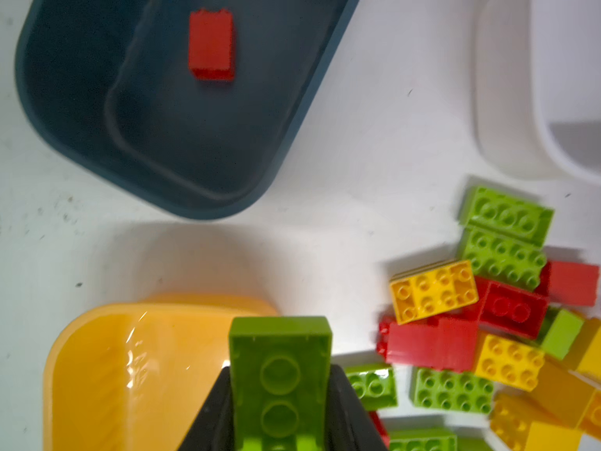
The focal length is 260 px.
[request] How far into the scene is the red lego @ [210, 25], counting from the camera?
A) 41.1cm B) 86.8cm C) 19.4cm D) 9.2cm
[reply] C
[request] How far into the scene is the dark blue-grey container @ [189, 142], counting from the camera?
A) 39.5cm B) 21.4cm
[reply] B
[request] How far into the scene is the green brick @ [280, 348], counting from the camera?
A) 8.0cm B) 11.7cm
[reply] A
[request] How far into the scene is the lime-green oblong plastic brick @ [441, 389], counting from the camera?
A) 21.8cm B) 37.8cm C) 65.3cm D) 12.6cm
[reply] A
